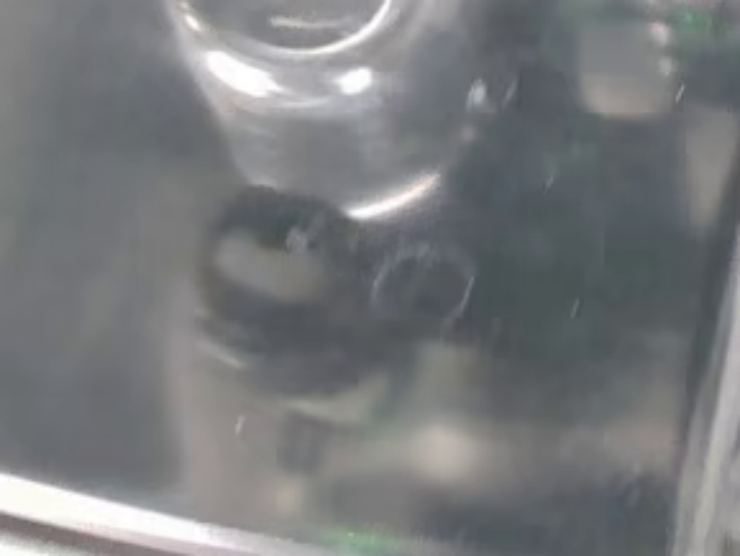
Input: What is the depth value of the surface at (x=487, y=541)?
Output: 0.199 metres
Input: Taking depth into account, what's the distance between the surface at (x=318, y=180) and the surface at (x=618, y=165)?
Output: 0.040 metres
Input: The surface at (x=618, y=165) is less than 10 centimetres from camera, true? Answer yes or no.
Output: No
